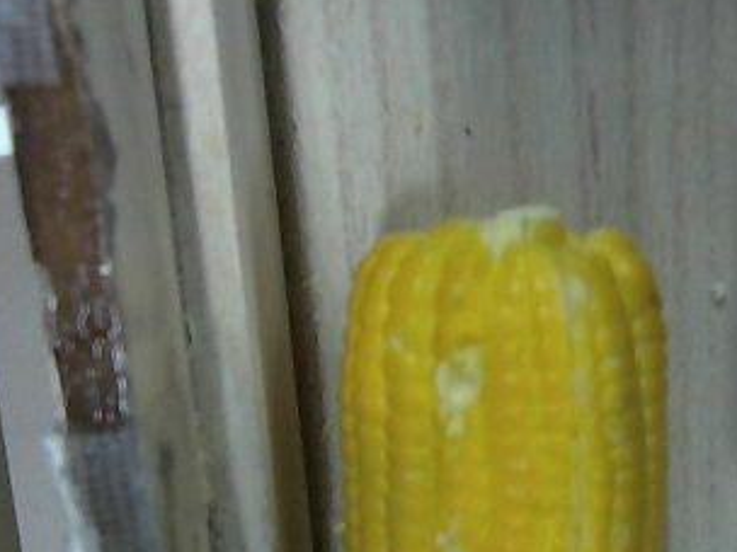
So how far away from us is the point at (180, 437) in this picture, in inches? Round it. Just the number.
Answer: 6
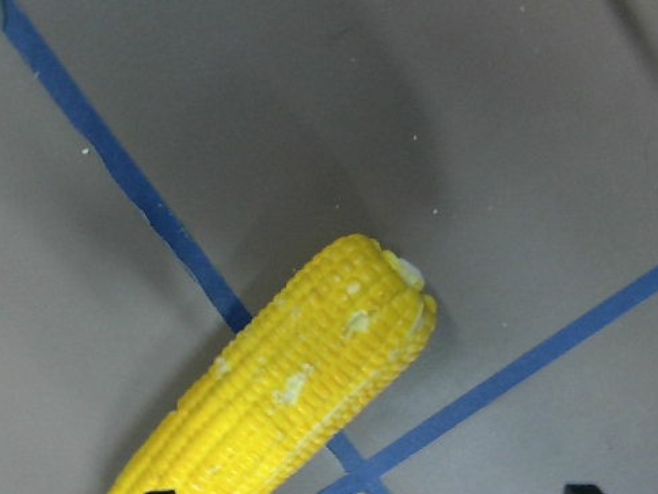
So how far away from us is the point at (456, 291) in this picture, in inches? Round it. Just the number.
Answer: 10
